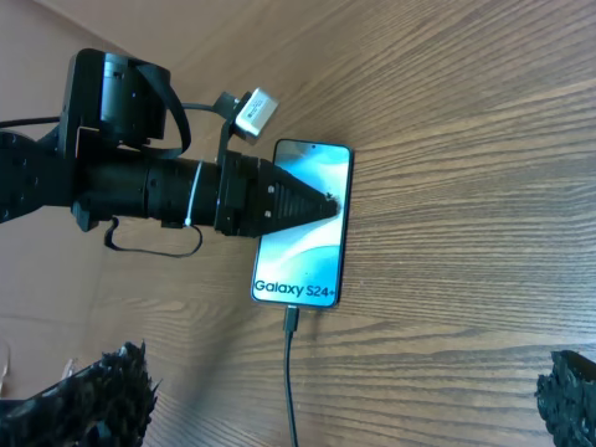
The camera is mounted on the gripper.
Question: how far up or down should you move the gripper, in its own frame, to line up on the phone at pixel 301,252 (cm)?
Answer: Down by 10.8cm.

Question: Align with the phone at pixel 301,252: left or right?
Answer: Left.

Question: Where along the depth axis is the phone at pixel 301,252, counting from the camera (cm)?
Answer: Around 36.9cm.

